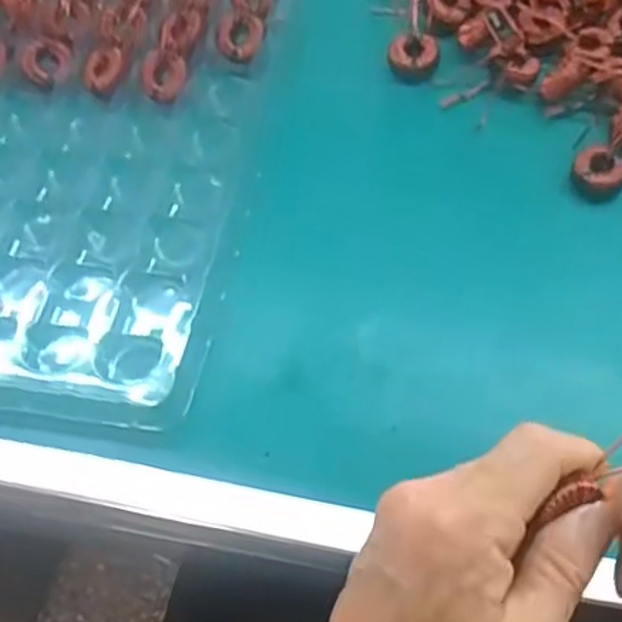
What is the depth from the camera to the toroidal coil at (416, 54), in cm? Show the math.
Opposite edges: (386, 56), (440, 56)
Real span across the line of sight ~ 3.0 cm
Apparent span = 440 - 386 = 54 px
Focal length ~ 790 px
Distance from the camera = focal length * real span / apparent span = 790 * 3.0 / 54 = 43.9 cm
